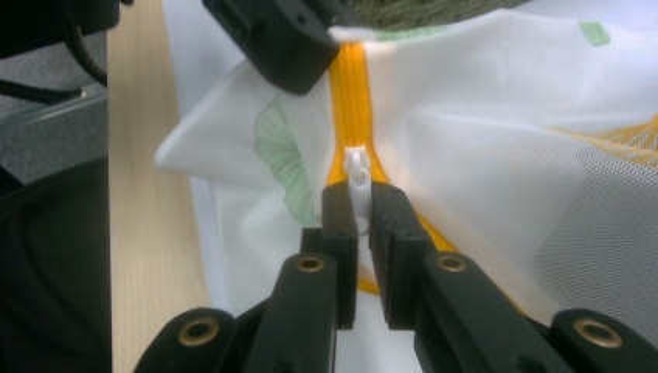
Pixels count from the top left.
Operator: Find the real distance, not the image one, between the spot at (235,191) and the spot at (159,104). In cm, please. Tell me briefly.
Robot: The distance separating the spot at (235,191) and the spot at (159,104) is roughly 13.8cm.
Operator: Find the real distance, not the image one, between the spot at (335,84) and the spot at (81,128). In cm, please. Tell me briefly.
Robot: The distance separating the spot at (335,84) and the spot at (81,128) is roughly 126.4cm.
Operator: Find the real distance, not the image one, between the spot at (308,129) and the spot at (208,205). In cm, please. Tell me briefly.
Robot: The distance separating the spot at (308,129) and the spot at (208,205) is roughly 9.3cm.
Operator: How much larger is the depth of the spot at (208,205) than that of the spot at (308,129) (cm)? Tell me briefly.
Robot: The depth of the spot at (208,205) exceeds that of the spot at (308,129) by 6.3cm.
Operator: Find the distance between the spot at (81,128) and the camera. In cm, please. Tell me briefly.
Robot: Relative to the camera, the spot at (81,128) sits at a depth of 107.6cm.
